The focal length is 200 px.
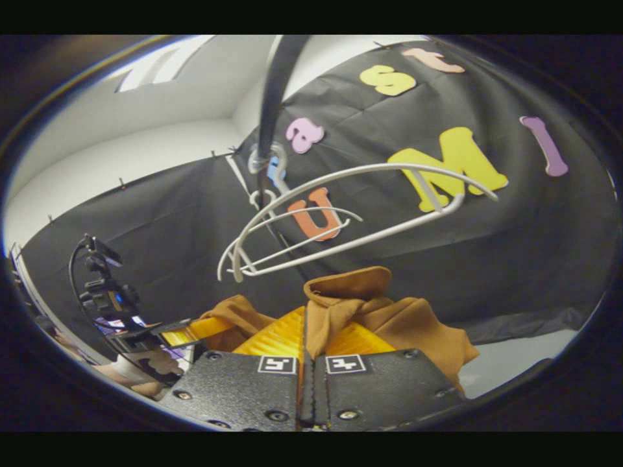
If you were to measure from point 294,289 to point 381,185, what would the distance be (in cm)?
71.3

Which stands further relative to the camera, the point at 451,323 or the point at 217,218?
the point at 217,218

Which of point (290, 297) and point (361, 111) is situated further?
point (290, 297)

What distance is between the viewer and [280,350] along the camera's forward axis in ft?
0.26

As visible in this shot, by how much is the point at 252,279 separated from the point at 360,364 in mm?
1064

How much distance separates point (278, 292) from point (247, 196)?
0.60 metres

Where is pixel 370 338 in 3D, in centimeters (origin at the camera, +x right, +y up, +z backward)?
(3.3, -6.4, -8.9)

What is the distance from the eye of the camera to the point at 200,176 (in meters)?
1.03

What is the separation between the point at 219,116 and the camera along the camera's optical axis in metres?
1.34

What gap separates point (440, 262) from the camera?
648mm

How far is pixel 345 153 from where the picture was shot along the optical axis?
27.45 inches

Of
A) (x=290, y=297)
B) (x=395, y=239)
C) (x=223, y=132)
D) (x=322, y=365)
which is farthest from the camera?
(x=223, y=132)

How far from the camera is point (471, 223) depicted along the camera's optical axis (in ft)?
1.70

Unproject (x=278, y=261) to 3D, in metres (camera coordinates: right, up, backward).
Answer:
(-0.173, -0.164, -1.004)

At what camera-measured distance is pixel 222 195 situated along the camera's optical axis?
1020 millimetres

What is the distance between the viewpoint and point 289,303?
1.02m

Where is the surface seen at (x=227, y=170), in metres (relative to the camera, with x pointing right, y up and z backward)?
(-0.464, 0.406, -0.967)

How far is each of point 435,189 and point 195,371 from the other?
2.323ft

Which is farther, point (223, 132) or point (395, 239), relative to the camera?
point (223, 132)

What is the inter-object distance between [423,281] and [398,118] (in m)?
0.74

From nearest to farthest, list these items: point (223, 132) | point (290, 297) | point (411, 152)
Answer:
point (411, 152) < point (290, 297) < point (223, 132)

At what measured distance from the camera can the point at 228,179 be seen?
978 millimetres

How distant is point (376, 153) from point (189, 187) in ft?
3.43
